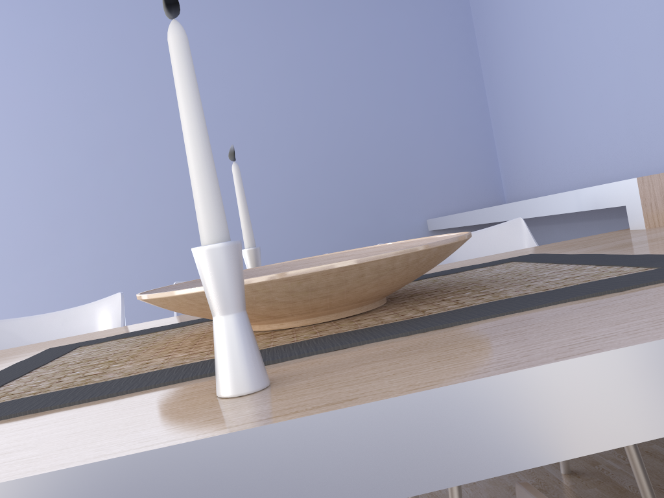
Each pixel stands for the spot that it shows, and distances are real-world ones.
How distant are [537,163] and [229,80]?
163 cm

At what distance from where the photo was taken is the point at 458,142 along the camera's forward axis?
3171 millimetres

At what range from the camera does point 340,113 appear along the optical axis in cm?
310

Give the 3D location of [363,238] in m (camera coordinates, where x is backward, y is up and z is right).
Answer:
(-3.11, 0.06, 0.17)

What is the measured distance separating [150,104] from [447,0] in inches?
67.0

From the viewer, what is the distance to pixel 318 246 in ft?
10.1

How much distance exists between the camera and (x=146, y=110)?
3.00 meters

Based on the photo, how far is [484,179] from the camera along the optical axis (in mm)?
3185

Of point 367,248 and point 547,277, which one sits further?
point 367,248

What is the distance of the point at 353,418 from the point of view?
1.23 ft

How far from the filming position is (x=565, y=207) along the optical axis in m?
1.68

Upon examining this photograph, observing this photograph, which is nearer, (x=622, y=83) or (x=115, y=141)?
(x=622, y=83)

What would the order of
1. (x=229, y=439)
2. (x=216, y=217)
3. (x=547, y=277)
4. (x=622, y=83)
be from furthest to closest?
(x=622, y=83) > (x=547, y=277) > (x=216, y=217) > (x=229, y=439)

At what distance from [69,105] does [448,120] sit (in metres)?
2.00

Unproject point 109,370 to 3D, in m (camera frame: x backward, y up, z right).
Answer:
(-0.70, -0.15, -0.27)

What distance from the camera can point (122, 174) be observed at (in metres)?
2.98

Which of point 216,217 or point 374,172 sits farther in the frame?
point 374,172

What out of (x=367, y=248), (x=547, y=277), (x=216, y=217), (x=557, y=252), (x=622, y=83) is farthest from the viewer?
(x=622, y=83)

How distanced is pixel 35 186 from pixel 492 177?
95.3 inches

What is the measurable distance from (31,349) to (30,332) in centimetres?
45

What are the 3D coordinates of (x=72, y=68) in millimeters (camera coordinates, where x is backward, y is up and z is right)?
(-2961, 930, -1337)

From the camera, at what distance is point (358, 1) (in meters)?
3.12

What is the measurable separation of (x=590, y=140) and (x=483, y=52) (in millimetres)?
1068
